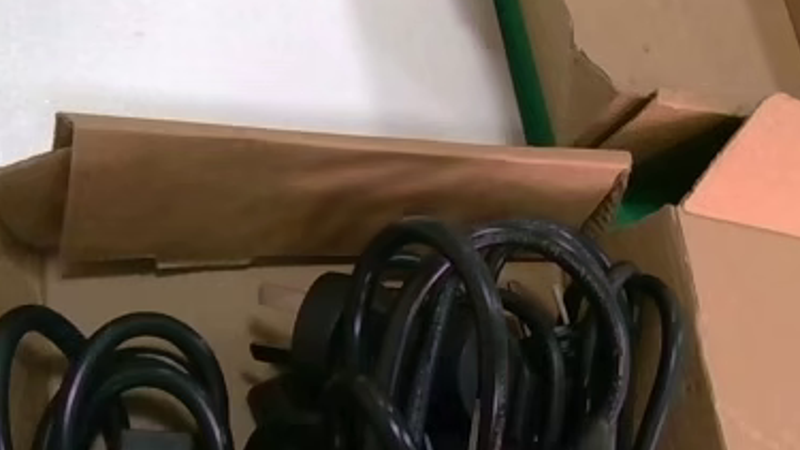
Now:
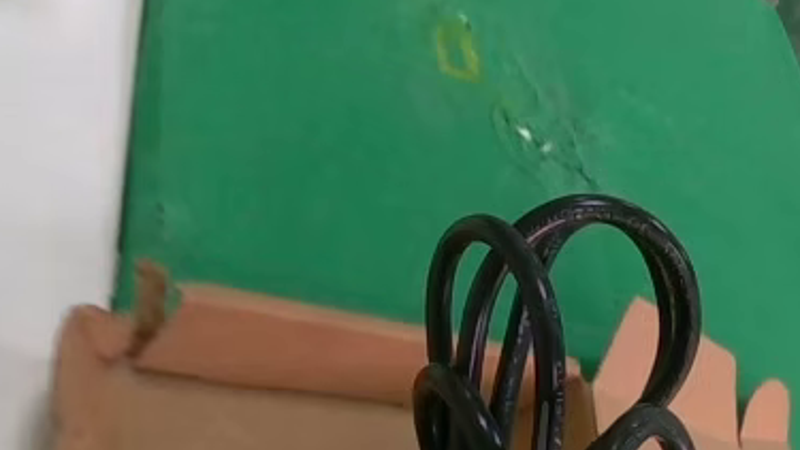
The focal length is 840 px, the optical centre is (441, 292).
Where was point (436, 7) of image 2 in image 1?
out of view
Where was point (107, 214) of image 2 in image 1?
out of view
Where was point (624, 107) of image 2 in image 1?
out of view
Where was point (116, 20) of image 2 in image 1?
out of view
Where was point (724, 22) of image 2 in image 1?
out of view
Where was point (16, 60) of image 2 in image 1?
out of view
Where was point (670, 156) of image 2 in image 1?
out of view
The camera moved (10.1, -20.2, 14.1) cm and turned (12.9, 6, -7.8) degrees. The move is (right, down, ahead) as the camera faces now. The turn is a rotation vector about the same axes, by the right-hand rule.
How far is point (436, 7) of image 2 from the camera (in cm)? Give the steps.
In image 1: out of view, so can't triangulate
Depth: about 49.5 cm
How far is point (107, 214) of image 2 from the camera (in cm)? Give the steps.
In image 1: out of view, so can't triangulate
Depth: about 32.0 cm
